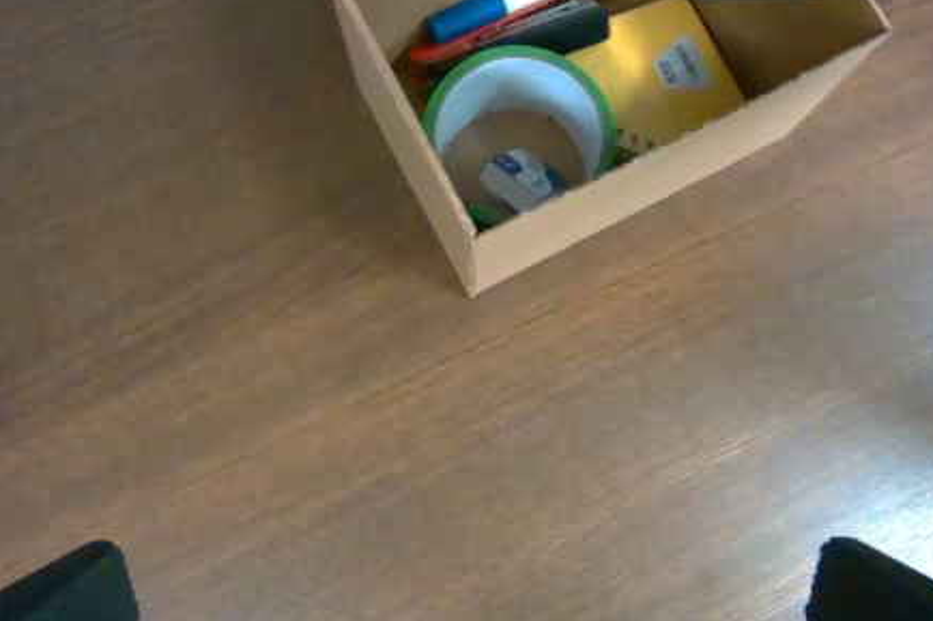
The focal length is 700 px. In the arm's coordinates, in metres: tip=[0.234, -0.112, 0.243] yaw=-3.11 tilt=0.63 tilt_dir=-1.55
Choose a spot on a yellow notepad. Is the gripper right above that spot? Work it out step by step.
Yellow notepad: at (658, 69)
Where the gripper would land: (474, 487)
Error right in the picture ≈ 0.094 m
Error up in the picture ≈ 0.212 m
Picture right, in the arm's axes = (cos(yaw), sin(yaw)) = (cos(-3.11), sin(-3.11)) = (-1.000, -0.032)
Picture up, in the arm's axes = (-sin(yaw), cos(yaw)) = (0.032, -1.000)
Move = error right × picture right + error up × picture up = 0.094 × (-1.000, -0.032) + 0.212 × (0.032, -1.000) = (-0.087, -0.215) m
Goal = tip + move = (0.234, -0.112) + (-0.087, -0.215) = (0.147, -0.327) m
Distance to move = √((-0.087)² + (-0.215)²) = 0.232 m
Lined up (within 0.02 m)? 0.232 ≥ 0.02, so no
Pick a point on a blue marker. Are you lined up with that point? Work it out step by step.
Blue marker: at (495, 3)
Where the gripper would land: (474, 487)
Error right in the picture ≈ 0.008 m
Error up in the picture ≈ 0.237 m
Picture right, in the arm's axes = (cos(yaw), sin(yaw)) = (cos(-3.11), sin(-3.11)) = (-1.000, -0.032)
Picture up, in the arm's axes = (-sin(yaw), cos(yaw)) = (0.032, -1.000)
Move = error right × picture right + error up × picture up = 0.008 × (-1.000, -0.032) + 0.237 × (0.032, -1.000) = (0.000, -0.237) m
Goal = tip + move = (0.234, -0.112) + (0.000, -0.237) = (0.234, -0.349) m
Distance to move = √(0.000² + (-0.237)²) = 0.237 m
Lined up (within 0.02 m)? 0.237 ≥ 0.02, so no
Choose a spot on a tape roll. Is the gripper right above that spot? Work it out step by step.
Tape roll: at (514, 78)
Where the gripper would land: (474, 487)
Error right in the picture ≈ 0.018 m
Error up in the picture ≈ 0.199 m
Picture right, in the arm's axes = (cos(yaw), sin(yaw)) = (cos(-3.11), sin(-3.11)) = (-1.000, -0.032)
Picture up, in the arm's axes = (-sin(yaw), cos(yaw)) = (0.032, -1.000)
Move = error right × picture right + error up × picture up = 0.018 × (-1.000, -0.032) + 0.199 × (0.032, -1.000) = (-0.012, -0.200) m
Goal = tip + move = (0.234, -0.112) + (-0.012, -0.200) = (0.222, -0.312) m
Distance to move = √((-0.012)² + (-0.200)²) = 0.200 m
Lined up (within 0.02 m)? 0.200 ≥ 0.02, so no
